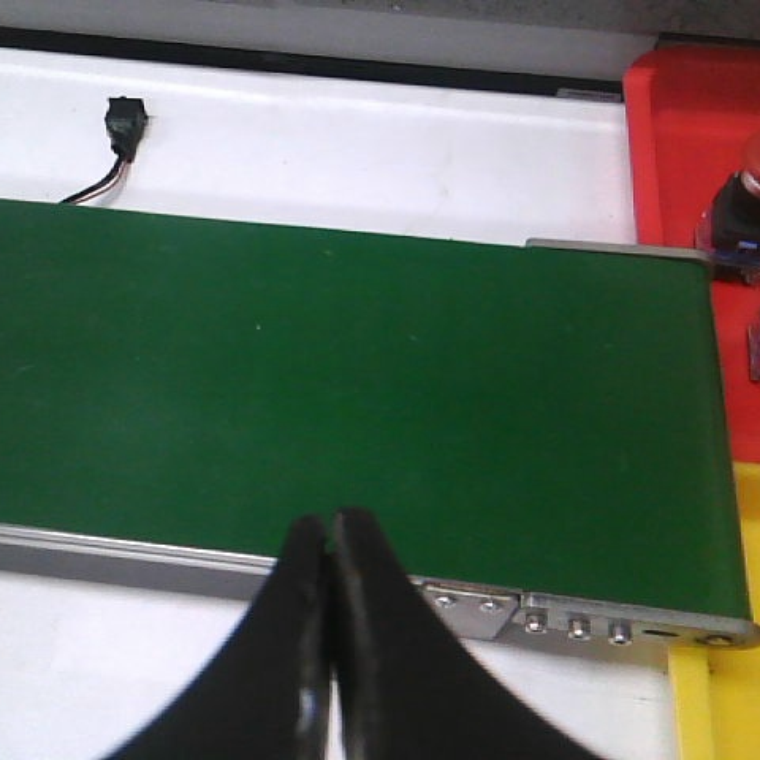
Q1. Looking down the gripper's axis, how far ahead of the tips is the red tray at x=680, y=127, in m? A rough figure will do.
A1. 0.37 metres.

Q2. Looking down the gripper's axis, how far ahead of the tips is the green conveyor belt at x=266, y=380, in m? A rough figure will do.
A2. 0.19 metres.

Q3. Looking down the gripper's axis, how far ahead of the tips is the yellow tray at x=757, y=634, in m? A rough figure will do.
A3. 0.11 metres.

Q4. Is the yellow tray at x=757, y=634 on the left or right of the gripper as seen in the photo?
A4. Right.

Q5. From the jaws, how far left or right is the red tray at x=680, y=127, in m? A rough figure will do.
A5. 0.21 metres right.

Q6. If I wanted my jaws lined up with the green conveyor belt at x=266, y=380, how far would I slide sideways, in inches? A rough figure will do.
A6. 1 inch left.

